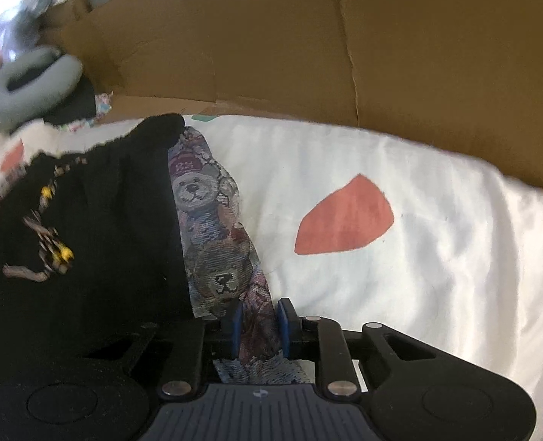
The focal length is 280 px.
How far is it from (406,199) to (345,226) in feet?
0.181

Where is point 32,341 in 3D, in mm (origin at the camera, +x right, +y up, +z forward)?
(-211, -102, 162)

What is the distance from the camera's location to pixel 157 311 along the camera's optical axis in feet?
0.558

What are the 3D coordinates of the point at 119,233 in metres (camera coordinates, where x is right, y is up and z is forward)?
(-0.128, -0.010, 0.212)

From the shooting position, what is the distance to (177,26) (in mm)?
320

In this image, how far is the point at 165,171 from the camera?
242mm

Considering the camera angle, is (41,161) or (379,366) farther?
(41,161)

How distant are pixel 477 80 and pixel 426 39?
5.5 cm

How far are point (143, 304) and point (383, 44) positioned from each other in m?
0.291

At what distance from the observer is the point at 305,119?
328 millimetres

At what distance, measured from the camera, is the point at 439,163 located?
0.701 ft

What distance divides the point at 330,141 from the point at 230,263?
164 mm

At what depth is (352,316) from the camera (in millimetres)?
156

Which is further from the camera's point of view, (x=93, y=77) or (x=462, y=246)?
(x=93, y=77)

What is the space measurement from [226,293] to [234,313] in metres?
0.033

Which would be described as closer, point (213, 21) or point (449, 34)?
point (449, 34)

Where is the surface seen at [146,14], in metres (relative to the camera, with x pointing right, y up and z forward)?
(-0.194, 0.334, 0.326)

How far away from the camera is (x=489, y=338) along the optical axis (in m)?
0.120

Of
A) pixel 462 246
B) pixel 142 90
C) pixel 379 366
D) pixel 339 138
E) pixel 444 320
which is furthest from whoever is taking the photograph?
pixel 142 90

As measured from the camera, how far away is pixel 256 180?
246mm

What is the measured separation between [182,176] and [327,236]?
11.5 centimetres

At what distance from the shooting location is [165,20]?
1.049ft

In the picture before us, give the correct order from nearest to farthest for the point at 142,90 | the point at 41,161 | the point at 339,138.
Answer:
the point at 339,138, the point at 41,161, the point at 142,90
